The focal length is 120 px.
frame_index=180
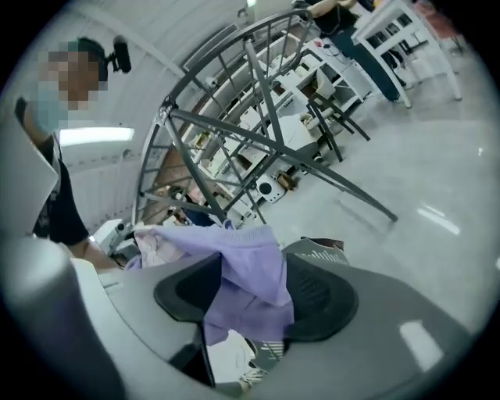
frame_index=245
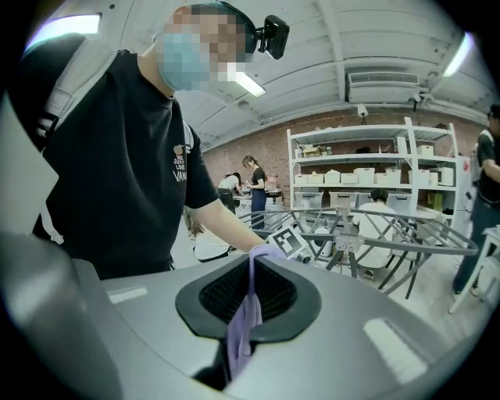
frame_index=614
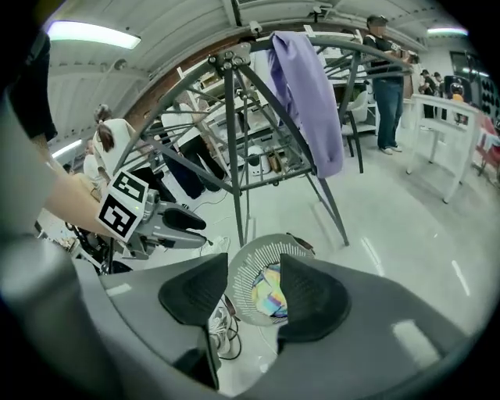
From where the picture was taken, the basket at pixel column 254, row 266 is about 1.8 ft away.
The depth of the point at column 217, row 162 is 6.6 ft.
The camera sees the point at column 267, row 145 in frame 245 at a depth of 9.7 ft.
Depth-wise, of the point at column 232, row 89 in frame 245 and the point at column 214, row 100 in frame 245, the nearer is the point at column 232, row 89 in frame 245.
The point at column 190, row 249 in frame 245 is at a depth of 5.5 ft.
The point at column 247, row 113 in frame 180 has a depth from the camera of 5.3 ft.
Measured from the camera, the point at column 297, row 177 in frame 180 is 5.3 ft away.
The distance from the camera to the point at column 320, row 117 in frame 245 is 6.7 ft.
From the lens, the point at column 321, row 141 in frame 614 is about 0.7 ft away.
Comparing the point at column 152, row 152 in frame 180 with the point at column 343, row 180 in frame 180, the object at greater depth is the point at column 152, row 152 in frame 180.
